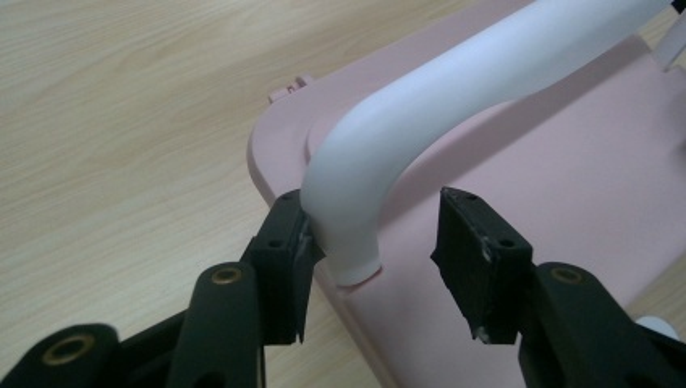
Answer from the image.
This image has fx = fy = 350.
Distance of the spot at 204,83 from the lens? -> 30.1 cm
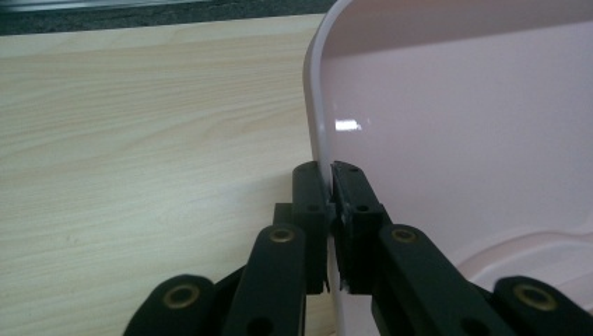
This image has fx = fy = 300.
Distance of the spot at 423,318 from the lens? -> 5.3 cm
